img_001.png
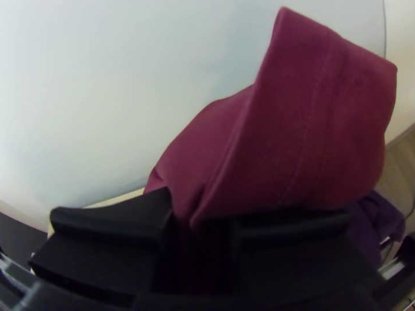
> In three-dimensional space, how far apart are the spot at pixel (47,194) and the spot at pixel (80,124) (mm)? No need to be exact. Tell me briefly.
About 529 millimetres.
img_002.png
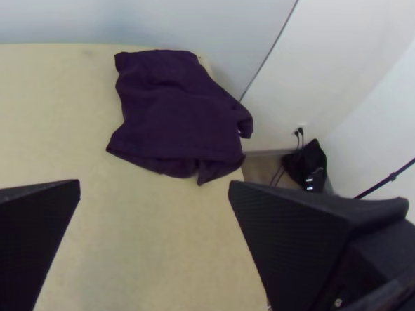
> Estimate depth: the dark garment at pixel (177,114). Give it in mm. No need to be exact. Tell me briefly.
Close to 426 millimetres.
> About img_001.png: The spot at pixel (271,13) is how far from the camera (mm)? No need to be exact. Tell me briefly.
The depth is 237 millimetres.
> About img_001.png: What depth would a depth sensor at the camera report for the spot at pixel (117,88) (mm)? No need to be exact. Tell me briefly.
Roughly 311 millimetres.
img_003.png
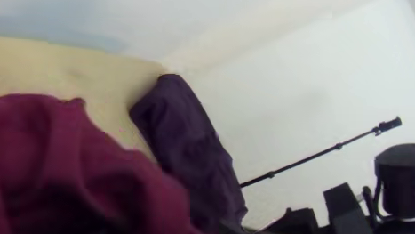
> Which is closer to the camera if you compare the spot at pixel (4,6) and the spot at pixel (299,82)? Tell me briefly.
Looks like the spot at pixel (4,6).
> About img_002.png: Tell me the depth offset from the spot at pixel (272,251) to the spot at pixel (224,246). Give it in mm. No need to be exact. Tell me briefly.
That's about 306 millimetres.
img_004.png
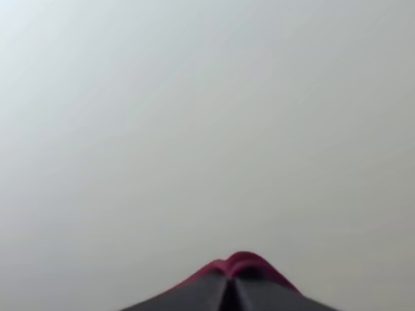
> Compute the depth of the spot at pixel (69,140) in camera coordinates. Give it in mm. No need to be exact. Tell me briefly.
Looks like 741 millimetres.
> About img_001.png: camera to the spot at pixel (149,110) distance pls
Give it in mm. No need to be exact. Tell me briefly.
365 millimetres, roughly.
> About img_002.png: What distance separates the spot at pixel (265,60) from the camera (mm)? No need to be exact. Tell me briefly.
Roughly 822 millimetres.
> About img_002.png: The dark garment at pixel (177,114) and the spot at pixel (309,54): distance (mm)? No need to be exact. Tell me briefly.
About 695 millimetres, straight-line.
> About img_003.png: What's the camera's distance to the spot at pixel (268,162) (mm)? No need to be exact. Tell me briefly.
The spot at pixel (268,162) sits about 1697 millimetres away.
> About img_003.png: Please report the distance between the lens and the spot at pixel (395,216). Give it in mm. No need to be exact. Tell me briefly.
Roughly 215 millimetres from the viewpoint.
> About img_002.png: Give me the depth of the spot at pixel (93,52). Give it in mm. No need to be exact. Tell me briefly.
Looks like 488 millimetres.
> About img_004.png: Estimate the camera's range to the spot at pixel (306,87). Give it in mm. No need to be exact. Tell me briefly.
679 millimetres from the camera.
